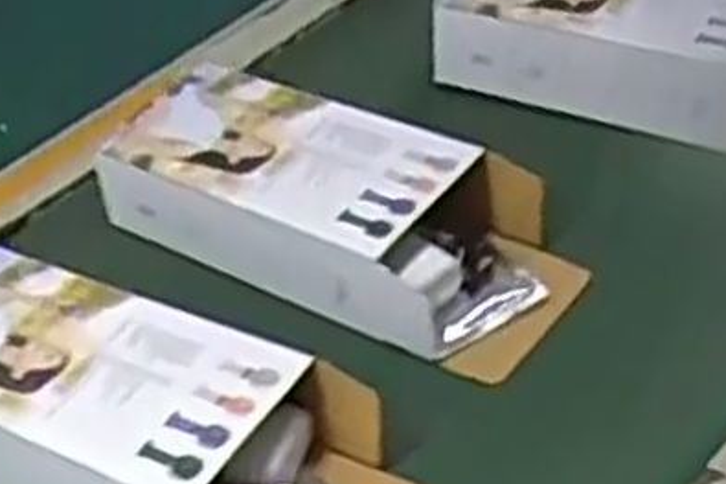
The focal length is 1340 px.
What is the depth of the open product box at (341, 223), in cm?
70.3
